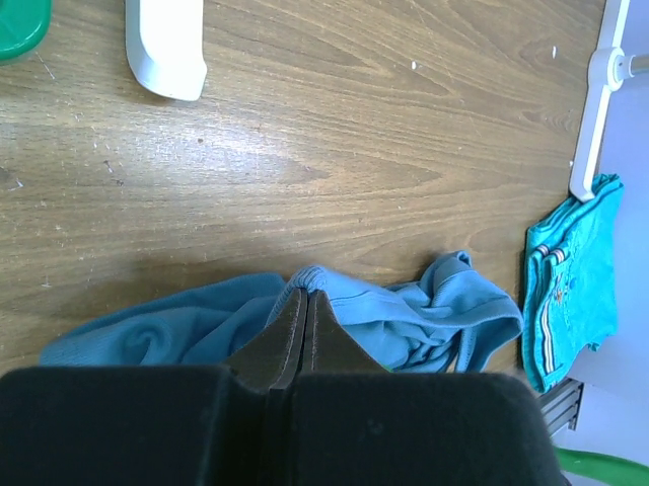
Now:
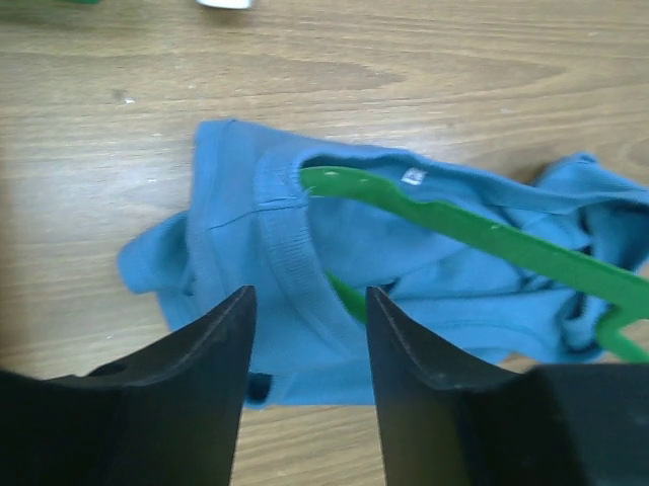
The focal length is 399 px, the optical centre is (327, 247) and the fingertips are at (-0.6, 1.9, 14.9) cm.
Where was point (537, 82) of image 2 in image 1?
[423, 184]
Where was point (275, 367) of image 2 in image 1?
out of view
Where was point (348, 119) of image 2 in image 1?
[276, 214]
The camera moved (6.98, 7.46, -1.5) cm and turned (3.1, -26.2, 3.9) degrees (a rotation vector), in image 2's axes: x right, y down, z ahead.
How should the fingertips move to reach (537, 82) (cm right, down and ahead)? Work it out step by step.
Match in image 1: (423, 184)
Lens distortion: small
Without the rotation = (423, 184) rotated by (-3.1, 26.2, -3.9) degrees = (651, 178)
Shift in x = 651 - 537 = 114 px
Pixels from centre = 651 - 327 = 324 px
Depth = (focal length * move right - pixels from centre * move ahead) / shift = (399 * 6.98 - 324 * (-1.5)) / 114 = (2785.02 - (-486)) / 114 = 3271.02 / 114 = 28.7 cm
Right of the camera ~ 15.4 cm
Down from the camera ~ -12.1 cm
Offset = (right, down, depth) - fingertips = (15.4, -12.1, 28.7) - (-0.6, 1.9, 14.9) = (16.0, -14.0, 13.8) cm
Would the fingertips close on that exact spot? no
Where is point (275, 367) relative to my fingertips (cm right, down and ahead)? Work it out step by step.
Match in image 1: out of view, so can't triangulate
Estimated depth ~ 18.8 cm
Right of the camera = (x - centre x) * depth / focal length = (275 - 327) * 18.8 / 399 = -2.5 cm
Down from the camera = (y - centre y) * depth / focal length = (367 - 247) * 18.8 / 399 = 5.7 cm
Offset = (right, down, depth) - fingertips = (-2.5, 5.7, 18.8) - (-0.6, 1.9, 14.9) = (-1.9, 3.8, 3.9) cm
Would the fingertips close on that exact spot? no
